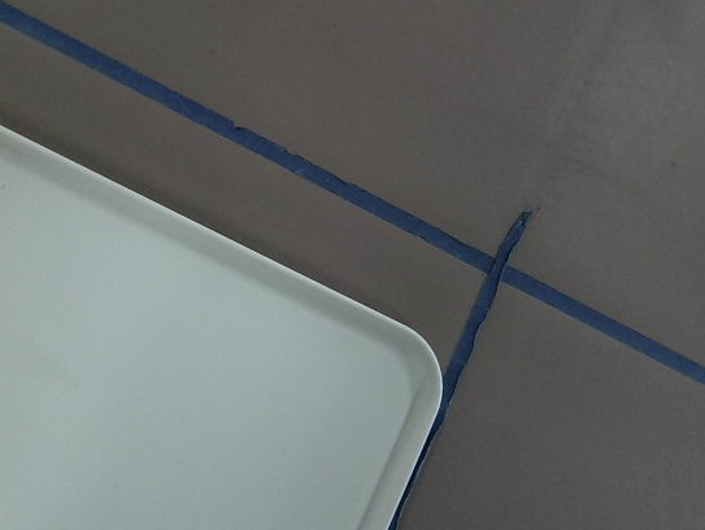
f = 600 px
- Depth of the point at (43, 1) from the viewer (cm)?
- That's 30.3 cm.
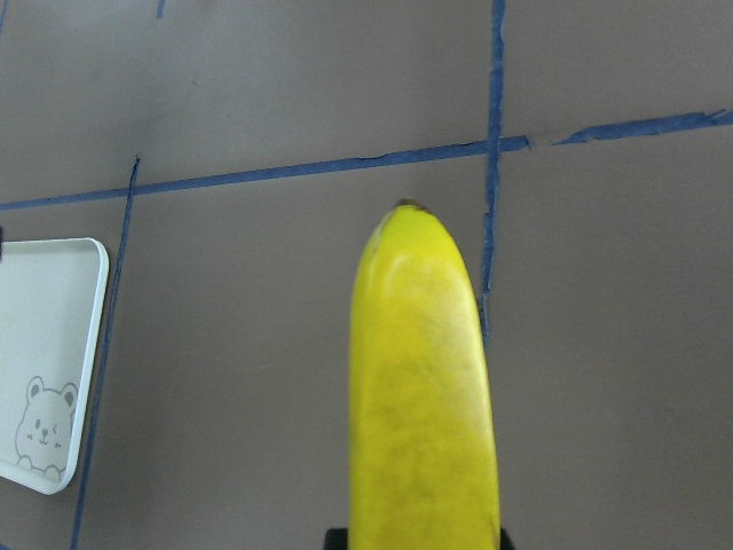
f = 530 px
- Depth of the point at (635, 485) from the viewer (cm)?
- That's 29.3 cm.
